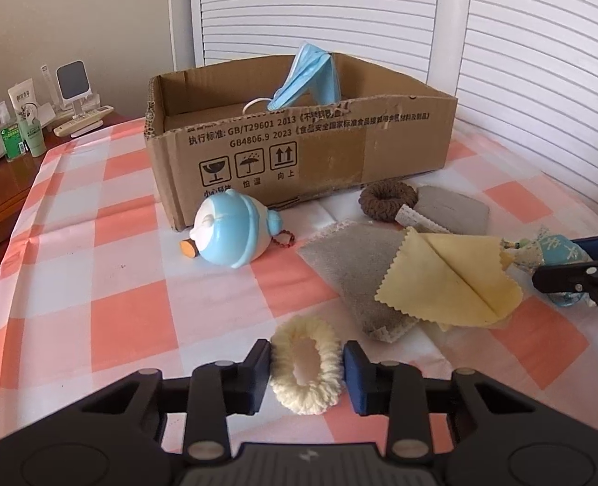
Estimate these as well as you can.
the grey cloth near 353,259/the spot at 107,1 closer to camera: the grey cloth near 353,259
depth of the cream scrunchie near 306,363: 15.0cm
depth excess of the spot at 205,30 over the pale blue round toy near 230,232: 65.6cm
farther one between the blue face mask near 307,78 and the sachet near 555,251: the blue face mask
depth at the yellow cloth near 447,278: 17.6cm
farther target (the brown scrunchie near 388,200, the checked cloth near 116,307): the brown scrunchie
the spot at 497,212 depth from viewpoint: 26.8cm
the blue face mask near 307,78 ↔ the brown scrunchie near 388,200 distance: 16.8cm
